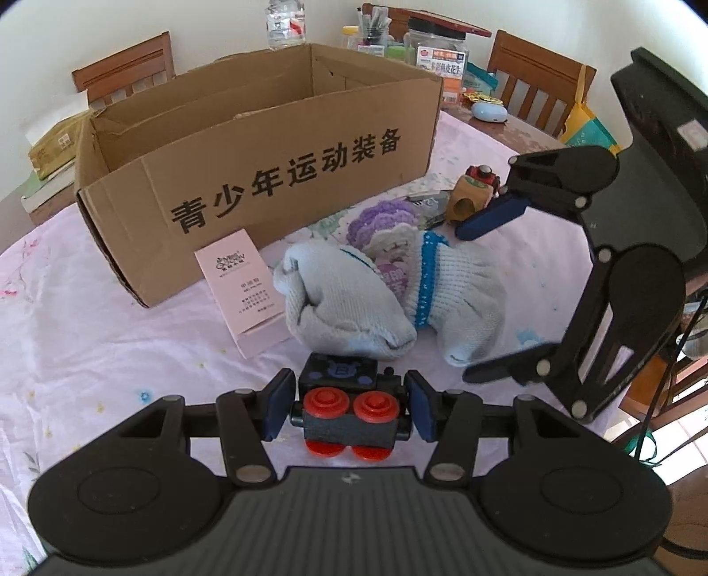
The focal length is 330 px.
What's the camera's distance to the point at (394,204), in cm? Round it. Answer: 22 centimeters.
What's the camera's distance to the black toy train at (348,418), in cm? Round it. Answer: 13 centimeters.
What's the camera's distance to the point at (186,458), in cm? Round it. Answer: 6 centimeters.
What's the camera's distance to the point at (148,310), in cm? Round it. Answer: 21 centimeters.
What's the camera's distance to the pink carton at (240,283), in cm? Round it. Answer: 19 centimeters.
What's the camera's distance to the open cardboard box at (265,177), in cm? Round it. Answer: 20 centimeters.
